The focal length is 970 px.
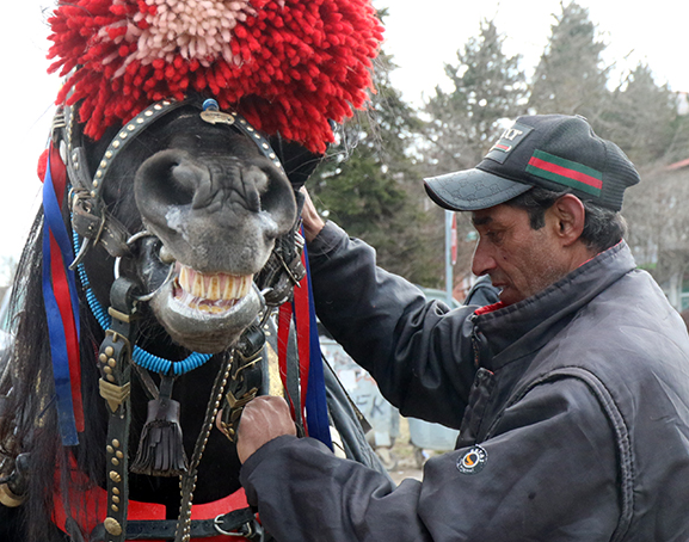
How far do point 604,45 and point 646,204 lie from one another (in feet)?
36.0

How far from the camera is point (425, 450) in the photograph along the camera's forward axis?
9.22 m

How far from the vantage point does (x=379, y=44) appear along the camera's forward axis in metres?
1.90

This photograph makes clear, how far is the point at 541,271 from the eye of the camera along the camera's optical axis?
6.48 ft

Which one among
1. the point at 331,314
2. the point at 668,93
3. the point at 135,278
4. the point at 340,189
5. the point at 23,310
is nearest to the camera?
the point at 135,278

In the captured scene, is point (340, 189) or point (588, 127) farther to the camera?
point (340, 189)

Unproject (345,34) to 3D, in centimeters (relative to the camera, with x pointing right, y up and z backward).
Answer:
(0, 44, -179)

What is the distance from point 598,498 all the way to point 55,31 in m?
1.27

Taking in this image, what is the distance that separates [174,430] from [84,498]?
27 centimetres

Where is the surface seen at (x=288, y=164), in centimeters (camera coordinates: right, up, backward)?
(-11, 20, -185)

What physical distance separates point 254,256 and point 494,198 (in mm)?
665

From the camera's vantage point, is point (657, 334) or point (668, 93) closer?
point (657, 334)

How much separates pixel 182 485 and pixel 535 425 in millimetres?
683

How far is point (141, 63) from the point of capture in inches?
64.4

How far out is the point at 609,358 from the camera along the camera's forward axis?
5.36 feet

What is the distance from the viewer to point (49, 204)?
1.82 m

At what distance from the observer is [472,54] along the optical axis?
71.8 ft

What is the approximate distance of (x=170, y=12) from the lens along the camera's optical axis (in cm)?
162

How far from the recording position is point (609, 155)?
6.39 ft

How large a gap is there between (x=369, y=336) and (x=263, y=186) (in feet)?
3.20

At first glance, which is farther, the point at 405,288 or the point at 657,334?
the point at 405,288

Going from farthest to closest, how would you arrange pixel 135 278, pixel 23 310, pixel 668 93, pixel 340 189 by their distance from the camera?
pixel 668 93
pixel 340 189
pixel 23 310
pixel 135 278

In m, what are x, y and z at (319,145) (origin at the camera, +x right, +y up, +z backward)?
(-0.05, 0.24, -1.83)
